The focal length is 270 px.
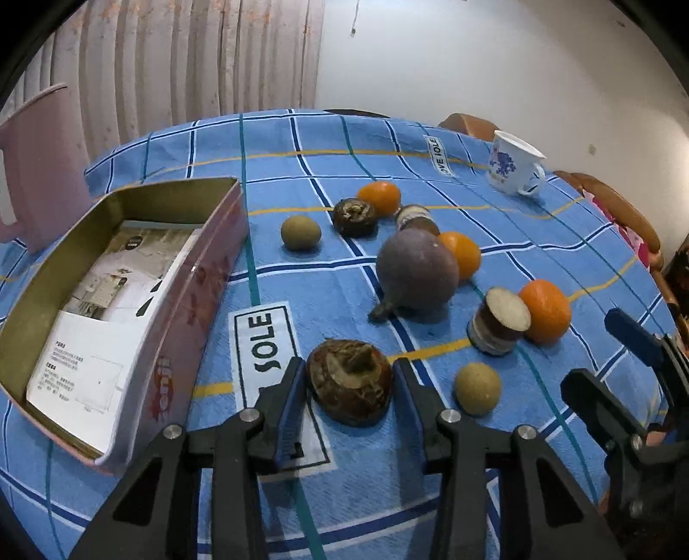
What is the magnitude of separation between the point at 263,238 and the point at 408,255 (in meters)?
0.118

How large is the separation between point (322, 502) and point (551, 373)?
0.160m

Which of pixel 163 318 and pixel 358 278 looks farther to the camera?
pixel 358 278

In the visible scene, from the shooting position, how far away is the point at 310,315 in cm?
14.9

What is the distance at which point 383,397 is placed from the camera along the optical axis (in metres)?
0.105

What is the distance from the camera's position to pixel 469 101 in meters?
1.718

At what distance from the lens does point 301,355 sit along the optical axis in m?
0.131

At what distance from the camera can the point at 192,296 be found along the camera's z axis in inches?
4.49

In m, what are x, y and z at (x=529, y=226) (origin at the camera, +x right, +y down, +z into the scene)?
(0.246, -0.095, 0.288)

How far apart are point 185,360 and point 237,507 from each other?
8.5 cm

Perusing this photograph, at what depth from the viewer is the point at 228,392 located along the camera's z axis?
11.1cm

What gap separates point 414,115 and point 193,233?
2539mm

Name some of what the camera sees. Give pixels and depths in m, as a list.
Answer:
- open pink tin box [129, 276]: 0.151 m
- large purple fruit [417, 269]: 0.133 m
- dark brown round fruit [350, 388]: 0.100 m

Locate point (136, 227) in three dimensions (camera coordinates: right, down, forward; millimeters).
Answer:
(-198, -65, 184)

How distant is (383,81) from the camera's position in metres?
1.812

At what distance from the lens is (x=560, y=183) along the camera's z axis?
0.360m

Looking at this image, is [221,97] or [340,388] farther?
[221,97]

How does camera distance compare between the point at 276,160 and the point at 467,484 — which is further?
the point at 276,160
